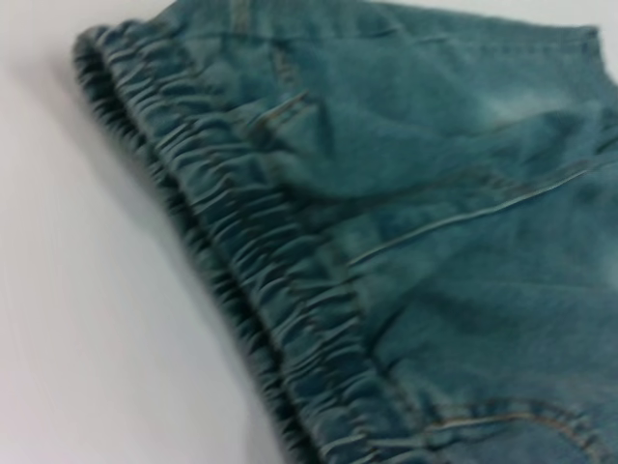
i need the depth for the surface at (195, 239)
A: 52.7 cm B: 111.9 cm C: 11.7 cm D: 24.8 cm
D

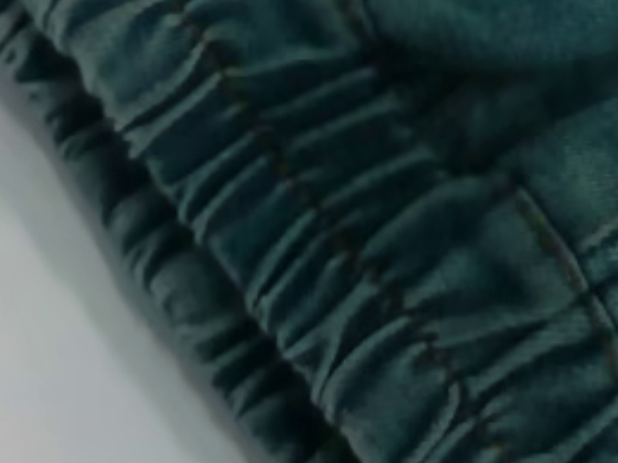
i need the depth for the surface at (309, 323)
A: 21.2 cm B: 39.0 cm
A

